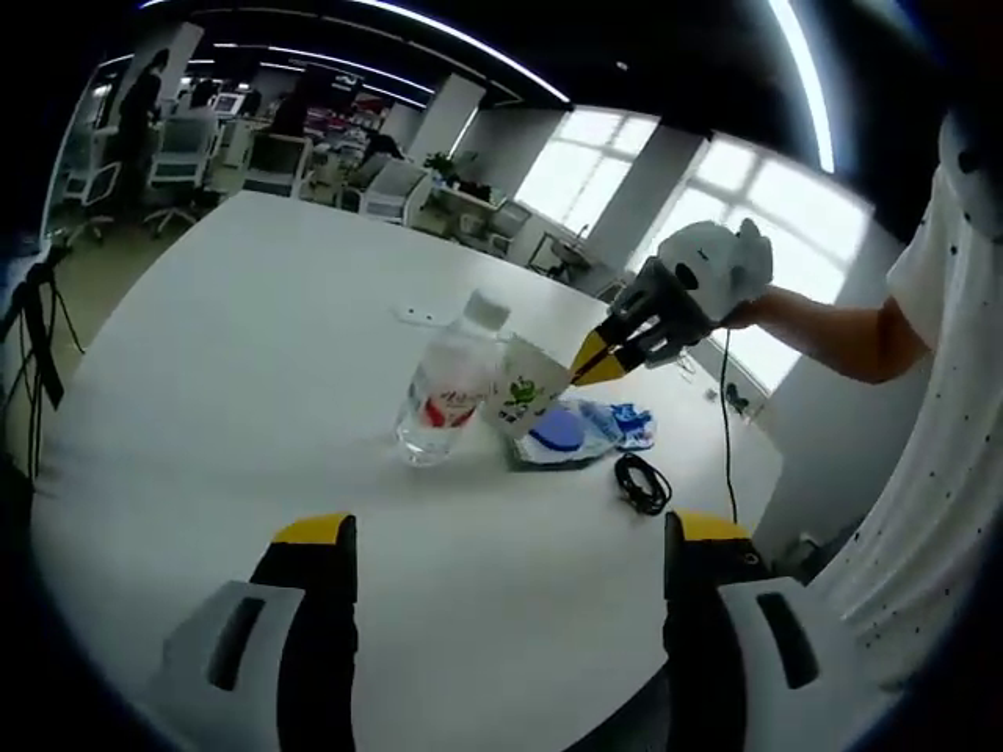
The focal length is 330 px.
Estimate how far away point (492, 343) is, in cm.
25.0
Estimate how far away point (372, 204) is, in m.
2.061
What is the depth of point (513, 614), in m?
0.217
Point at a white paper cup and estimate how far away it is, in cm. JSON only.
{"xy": [530, 379], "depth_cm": 27.9}
